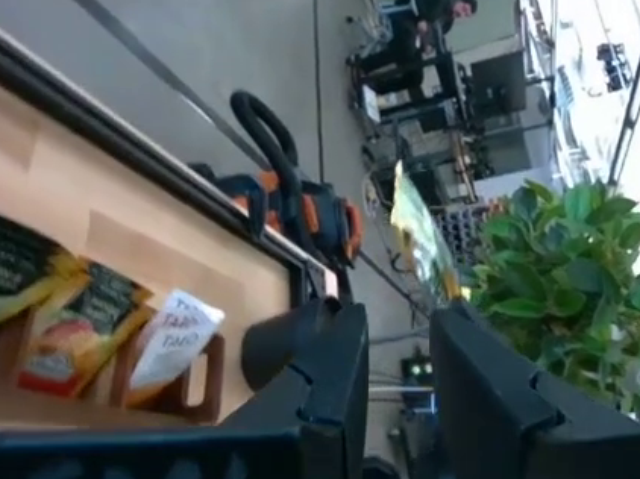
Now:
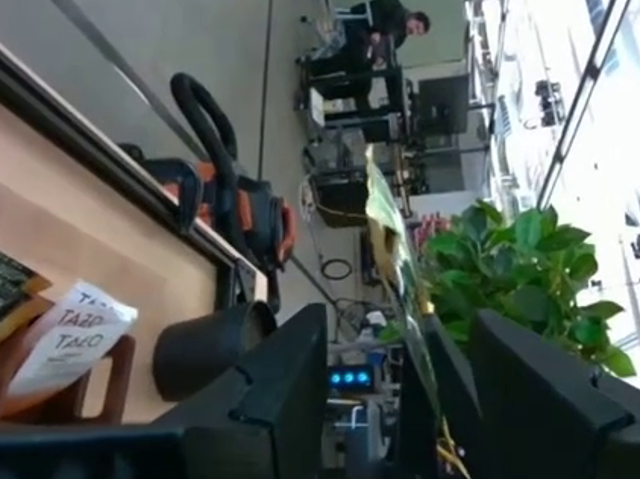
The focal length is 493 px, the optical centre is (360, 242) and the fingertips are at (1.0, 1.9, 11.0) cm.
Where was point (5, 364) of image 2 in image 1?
[125, 362]
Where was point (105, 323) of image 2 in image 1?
[199, 324]
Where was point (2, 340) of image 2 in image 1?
[121, 342]
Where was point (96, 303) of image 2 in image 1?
[190, 308]
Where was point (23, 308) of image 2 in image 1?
[134, 315]
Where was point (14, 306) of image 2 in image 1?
[127, 315]
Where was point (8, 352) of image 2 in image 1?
[127, 352]
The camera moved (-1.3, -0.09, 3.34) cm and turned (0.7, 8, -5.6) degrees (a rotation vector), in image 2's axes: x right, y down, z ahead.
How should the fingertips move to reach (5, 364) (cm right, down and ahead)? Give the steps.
In image 1: (125, 362)
Lens distortion: small, but there's too little parallax to triangulate reliably
Depth ≈ 26.7 cm
Right of the camera ≈ -19.5 cm
Down from the camera ≈ 6.7 cm
Offset = (right, down, depth) - fingertips = (-19.5, 6.7, 26.7) - (1.0, 1.9, 11.0) = (-20.5, 4.8, 15.7) cm
Would the fingertips close on that exact spot? no
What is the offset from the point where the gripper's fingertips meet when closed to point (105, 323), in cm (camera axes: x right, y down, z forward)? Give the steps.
In image 1: (199, 324)
Lens distortion: small
Without the rotation = (199, 324) rotated by (-0.7, -8, 5.6) degrees = (110, 315)
Disparity in y = 315 - 323 = -8 px, too small to triangulate
Depth ≈ 30.8 cm
Right of the camera ≈ -16.1 cm
Down from the camera ≈ 5.1 cm
Offset = (right, down, depth) - fingertips = (-16.1, 5.1, 30.8) - (1.0, 1.9, 11.0) = (-17.1, 3.2, 19.8) cm
Would the fingertips close on that exact spot? no
